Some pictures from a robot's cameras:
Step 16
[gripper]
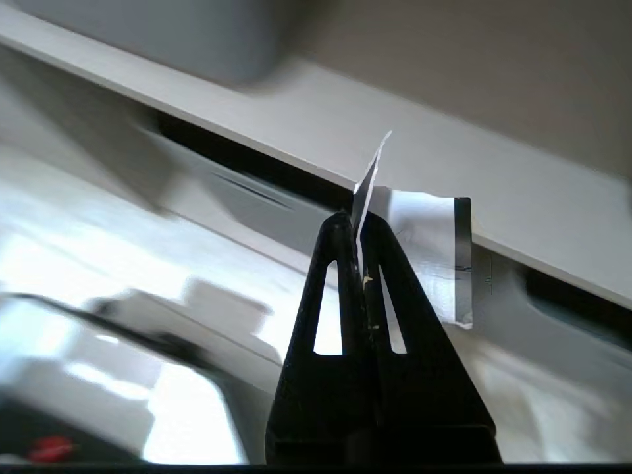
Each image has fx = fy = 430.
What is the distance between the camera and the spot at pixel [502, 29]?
It's about 29.0 cm away.
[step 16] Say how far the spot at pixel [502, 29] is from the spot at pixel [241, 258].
Close to 53.5 cm.
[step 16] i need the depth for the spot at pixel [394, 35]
The spot at pixel [394, 35] sits about 29.5 cm away.
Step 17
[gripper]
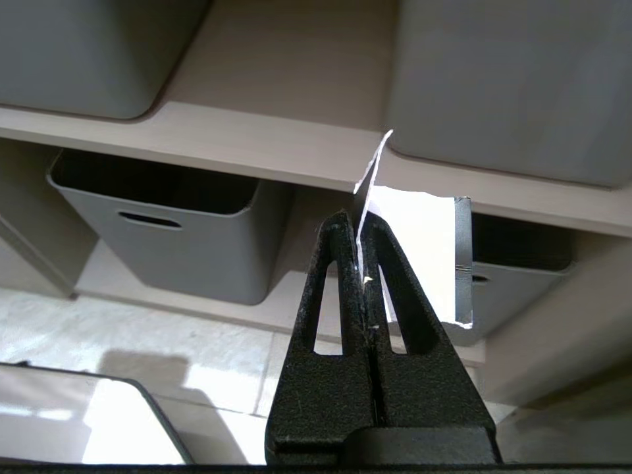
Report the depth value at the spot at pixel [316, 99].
Looks like 43.9 cm.
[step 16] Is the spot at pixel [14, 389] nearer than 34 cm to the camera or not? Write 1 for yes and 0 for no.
0
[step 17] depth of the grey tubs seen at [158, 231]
Its depth is about 56.0 cm.
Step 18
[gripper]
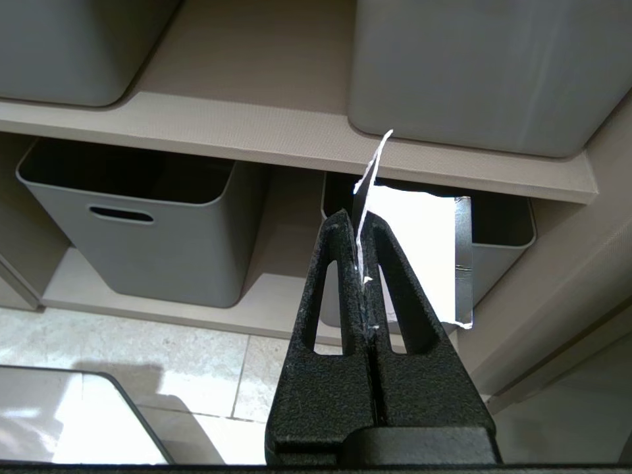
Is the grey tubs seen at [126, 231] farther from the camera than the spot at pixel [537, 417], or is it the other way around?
The grey tubs seen at [126, 231], by depth.
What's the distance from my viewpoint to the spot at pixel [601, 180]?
About 39.7 cm from the camera.
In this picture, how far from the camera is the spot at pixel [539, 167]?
About 41.3 cm from the camera.
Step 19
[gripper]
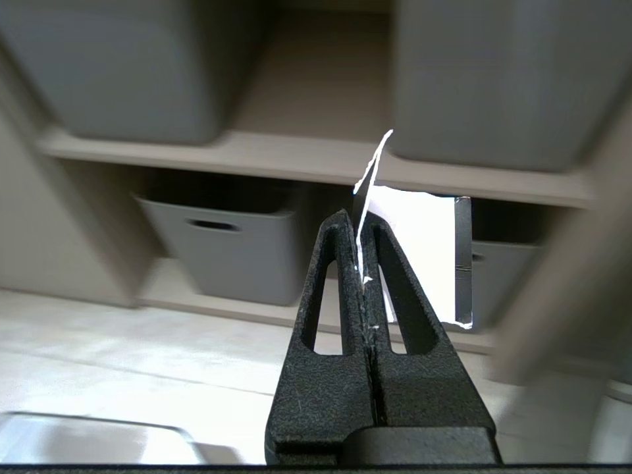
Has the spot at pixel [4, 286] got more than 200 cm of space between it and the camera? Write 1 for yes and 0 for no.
0
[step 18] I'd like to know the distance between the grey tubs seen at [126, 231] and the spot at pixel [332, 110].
Straight line: 32.4 cm.
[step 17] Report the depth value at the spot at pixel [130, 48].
The camera is 35.9 cm from the spot at pixel [130, 48].
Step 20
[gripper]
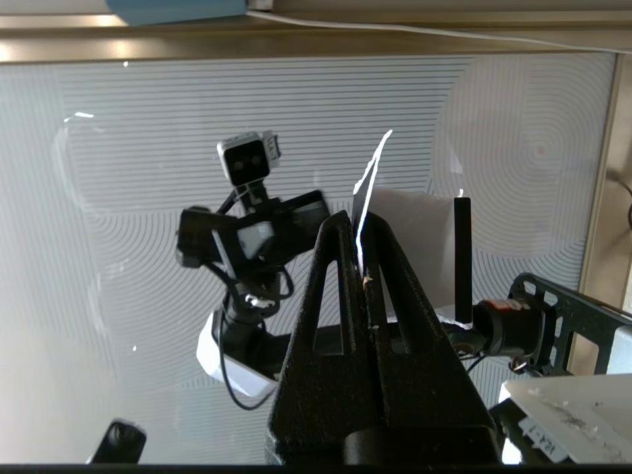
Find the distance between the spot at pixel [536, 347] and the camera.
It's about 60.1 cm away.
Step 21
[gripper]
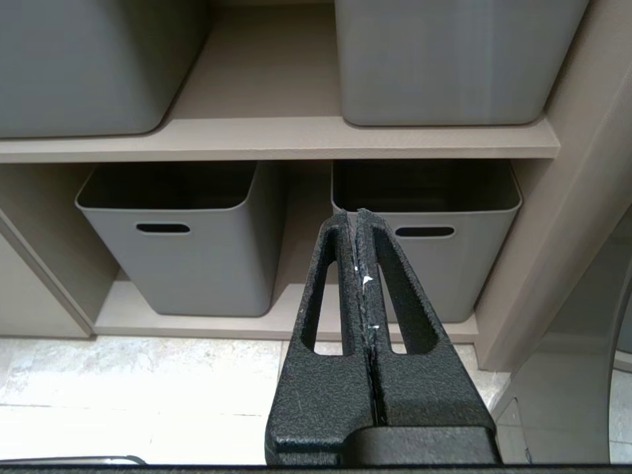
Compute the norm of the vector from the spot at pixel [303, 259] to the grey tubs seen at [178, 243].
I'd say 30.6 cm.
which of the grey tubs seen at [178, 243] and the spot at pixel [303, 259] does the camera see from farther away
Probably the spot at pixel [303, 259].
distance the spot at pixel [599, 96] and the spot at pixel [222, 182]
My estimate is 67.1 cm.
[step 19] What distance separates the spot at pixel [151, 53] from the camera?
Looks like 46.9 cm.
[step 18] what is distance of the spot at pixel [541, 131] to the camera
That's 38.6 cm.
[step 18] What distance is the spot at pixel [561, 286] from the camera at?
About 45.5 cm.
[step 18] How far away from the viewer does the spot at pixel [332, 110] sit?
Somewhere near 44.6 cm.
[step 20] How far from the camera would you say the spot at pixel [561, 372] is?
Its depth is about 57.6 cm.
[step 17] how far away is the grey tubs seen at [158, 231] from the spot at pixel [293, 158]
They're about 25.4 cm apart.
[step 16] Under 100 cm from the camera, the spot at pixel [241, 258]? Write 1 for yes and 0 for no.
1
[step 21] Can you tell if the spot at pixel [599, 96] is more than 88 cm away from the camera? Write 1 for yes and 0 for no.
0
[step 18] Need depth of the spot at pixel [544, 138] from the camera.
39.4 cm or so.
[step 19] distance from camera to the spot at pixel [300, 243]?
That's 75.7 cm.
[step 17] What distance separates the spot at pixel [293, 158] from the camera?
I'd say 39.9 cm.
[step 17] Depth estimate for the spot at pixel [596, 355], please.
Estimated at 48.0 cm.
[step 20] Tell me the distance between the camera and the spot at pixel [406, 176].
It's about 91.1 cm away.
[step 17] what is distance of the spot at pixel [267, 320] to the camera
Depth: 75.2 cm.
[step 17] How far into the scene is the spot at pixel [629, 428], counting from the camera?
Depth: 36.3 cm.
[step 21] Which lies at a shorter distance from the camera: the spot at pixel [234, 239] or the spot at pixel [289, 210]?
That's the spot at pixel [234, 239].
